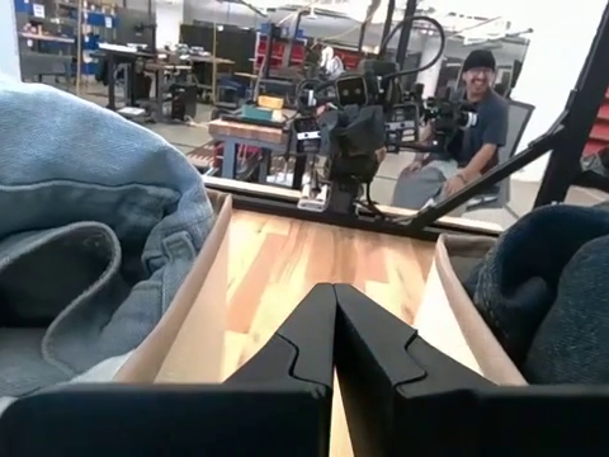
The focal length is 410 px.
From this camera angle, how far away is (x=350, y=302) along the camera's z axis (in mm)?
91

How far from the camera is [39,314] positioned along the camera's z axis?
17.7 centimetres

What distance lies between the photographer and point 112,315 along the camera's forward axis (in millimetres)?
176

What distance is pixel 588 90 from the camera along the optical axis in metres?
0.662

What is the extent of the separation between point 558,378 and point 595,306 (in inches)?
0.91

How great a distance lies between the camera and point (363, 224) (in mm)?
785

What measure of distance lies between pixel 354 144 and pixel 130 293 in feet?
1.497

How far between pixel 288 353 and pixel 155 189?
123 mm

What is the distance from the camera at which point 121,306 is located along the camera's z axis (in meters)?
0.170

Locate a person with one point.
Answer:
[481, 105]

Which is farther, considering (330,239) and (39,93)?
(330,239)

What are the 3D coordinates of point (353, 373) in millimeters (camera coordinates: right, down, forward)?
(10, 29, 81)

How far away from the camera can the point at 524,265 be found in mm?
138

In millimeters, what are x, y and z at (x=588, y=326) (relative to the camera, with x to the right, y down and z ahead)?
(79, 27, 114)

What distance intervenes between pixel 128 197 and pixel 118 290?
0.044 metres

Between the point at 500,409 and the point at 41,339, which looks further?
the point at 41,339

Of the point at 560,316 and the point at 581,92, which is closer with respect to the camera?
the point at 560,316

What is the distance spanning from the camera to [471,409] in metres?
0.040
